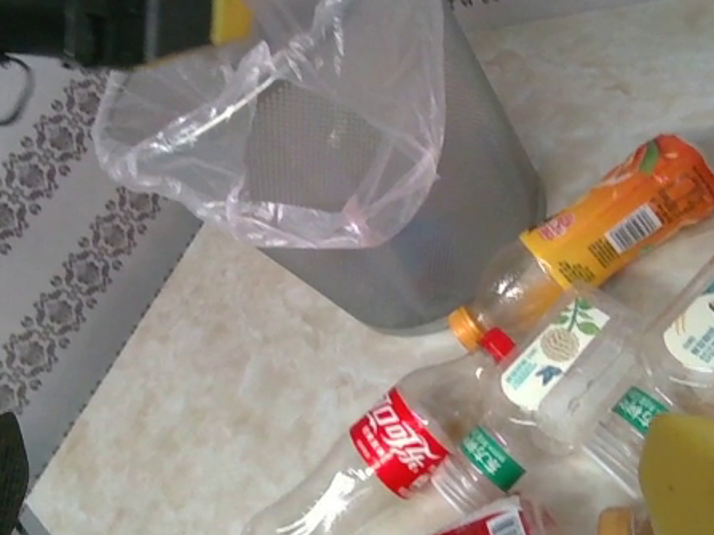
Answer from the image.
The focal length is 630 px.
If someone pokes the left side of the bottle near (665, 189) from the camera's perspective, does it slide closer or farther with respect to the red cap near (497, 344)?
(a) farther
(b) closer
a
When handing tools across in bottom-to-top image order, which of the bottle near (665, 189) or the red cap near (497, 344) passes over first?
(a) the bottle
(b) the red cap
b
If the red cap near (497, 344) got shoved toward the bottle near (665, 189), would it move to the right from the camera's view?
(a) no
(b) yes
b
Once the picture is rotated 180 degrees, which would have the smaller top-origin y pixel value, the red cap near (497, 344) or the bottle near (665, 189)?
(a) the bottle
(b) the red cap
b
